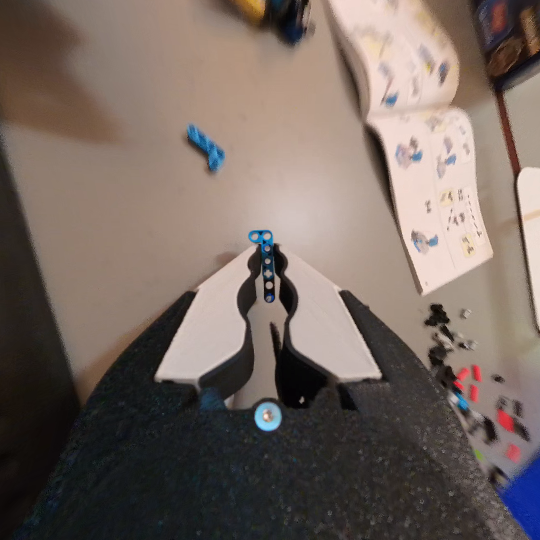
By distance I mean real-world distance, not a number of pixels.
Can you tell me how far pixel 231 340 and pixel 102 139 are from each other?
6.63 inches

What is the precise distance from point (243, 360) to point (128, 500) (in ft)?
0.121

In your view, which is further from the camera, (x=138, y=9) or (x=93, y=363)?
(x=138, y=9)

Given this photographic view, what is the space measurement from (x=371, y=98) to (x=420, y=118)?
6.4cm

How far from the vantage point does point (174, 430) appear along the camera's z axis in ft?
0.161

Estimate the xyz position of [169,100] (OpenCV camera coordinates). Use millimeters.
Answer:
(-74, -125, 169)

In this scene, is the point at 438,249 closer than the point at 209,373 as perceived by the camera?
No

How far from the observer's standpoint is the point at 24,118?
0.462 ft

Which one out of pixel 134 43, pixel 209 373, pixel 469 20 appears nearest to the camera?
pixel 209 373

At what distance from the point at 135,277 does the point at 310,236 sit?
0.453 feet

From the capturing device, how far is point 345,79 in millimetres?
222

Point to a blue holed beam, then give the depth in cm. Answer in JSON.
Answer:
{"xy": [266, 263], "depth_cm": 14.5}

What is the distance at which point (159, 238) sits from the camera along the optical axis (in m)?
0.161

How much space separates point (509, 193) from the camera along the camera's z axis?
29.4 centimetres

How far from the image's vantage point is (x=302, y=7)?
0.640 ft

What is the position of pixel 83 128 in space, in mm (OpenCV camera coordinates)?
(-122, -92, 150)

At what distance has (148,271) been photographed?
15.8 cm

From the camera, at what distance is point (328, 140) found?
8.34 inches
